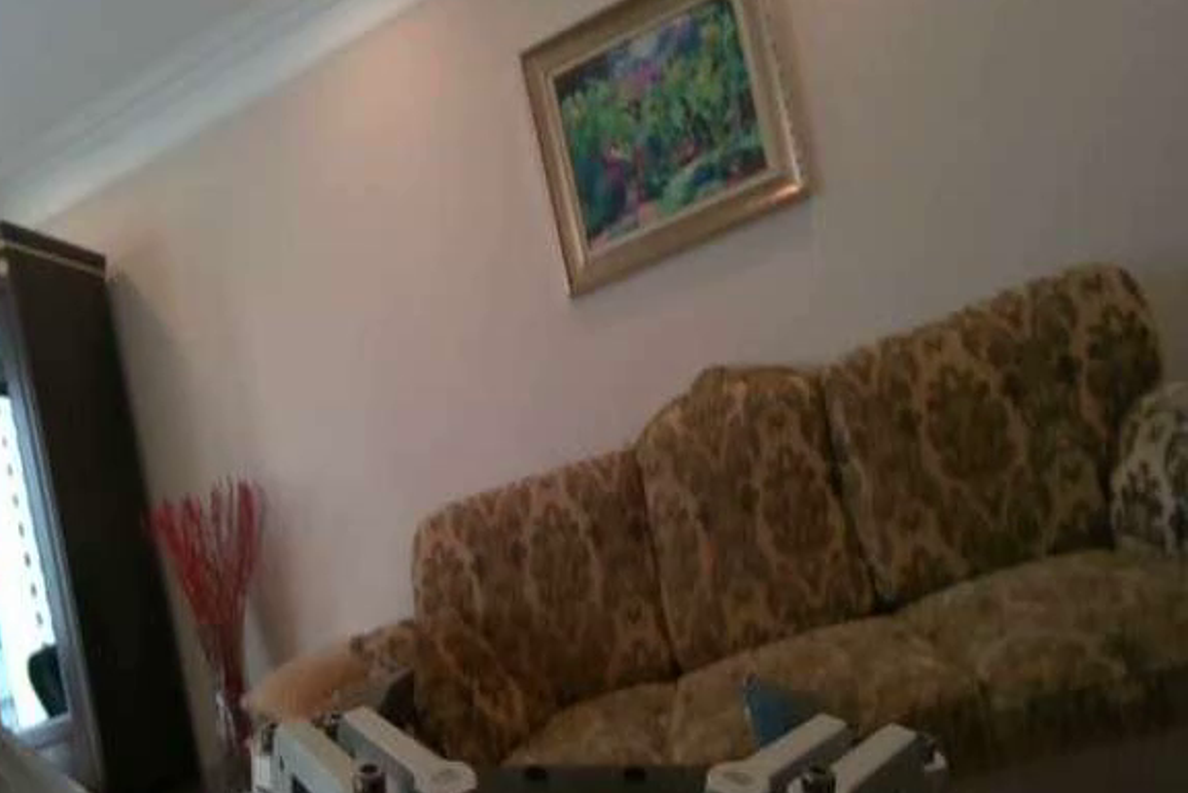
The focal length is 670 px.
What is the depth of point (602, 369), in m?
2.217
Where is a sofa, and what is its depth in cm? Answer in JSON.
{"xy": [799, 544], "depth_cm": 174.0}
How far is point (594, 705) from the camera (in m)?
1.735
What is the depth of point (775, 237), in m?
2.094
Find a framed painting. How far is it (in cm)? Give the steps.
Pixel: (664, 120)
Edge pixels: (541, 155), (794, 88)
Size in pixels = √((794 − 541)² + (155 − 88)²) = 262 px
Real size ≈ 80.5 cm
Depth = focal length × real size / size in pixels = 670 × 80.5 / 262 = 205.9 cm
